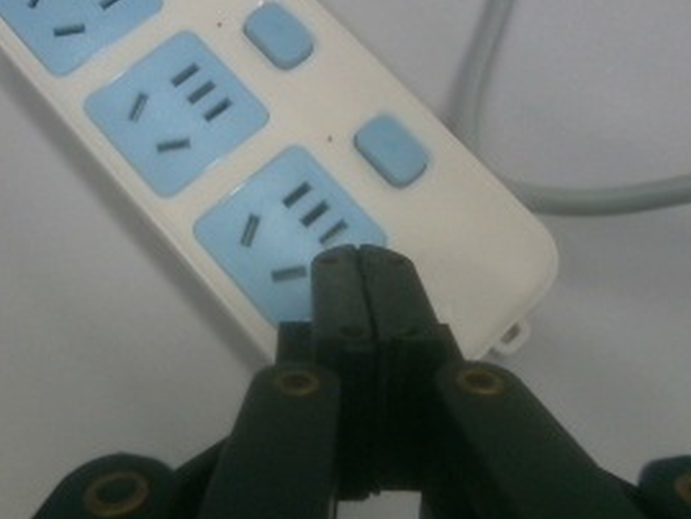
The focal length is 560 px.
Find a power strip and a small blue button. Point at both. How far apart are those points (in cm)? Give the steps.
Power strip: pixel (253, 127), depth ≈ 13.8 cm
Small blue button: pixel (276, 29), depth ≈ 14.4 cm
Gap across the image ≈ 2.7 cm
Depth gap = 14.4 - 13.8 = 0.6 cm
Total distance = sqrt(gap across the image^2 + depth gap^2) = sqrt(2.7^2 + 0.6^2) = 2.8 cm
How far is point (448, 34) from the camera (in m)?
0.182
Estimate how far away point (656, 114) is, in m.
0.180
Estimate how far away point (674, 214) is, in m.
0.172
